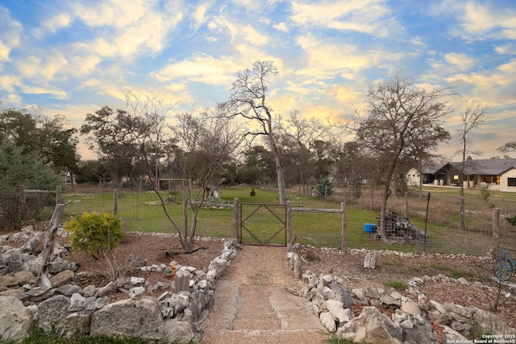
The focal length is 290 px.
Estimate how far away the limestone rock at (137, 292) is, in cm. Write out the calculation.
Edge pixels: (128, 290), (145, 290)
Real size: about 21.6 cm
Size in pixels = 145 - 128 = 17 px
Depth = focal length * real size / size in pixels = 290 * 21.6 / 17 = 368.5 cm
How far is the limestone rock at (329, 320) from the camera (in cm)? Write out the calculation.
Edge pixels: (321, 312), (335, 331)
Real size: about 35.0 cm
Size in pixels = sqrt((335 - 321)^2 + (331 - 312)^2) = 24 px
Depth = focal length * real size / size in pixels = 290 * 35.0 / 24 = 422.9 cm
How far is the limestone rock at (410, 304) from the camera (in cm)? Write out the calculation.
Edge pixels: (400, 308), (420, 308)
Real size: about 32.7 cm
Size in pixels = 420 - 400 = 20 px
Depth = focal length * real size / size in pixels = 290 * 32.7 / 20 = 474.1 cm
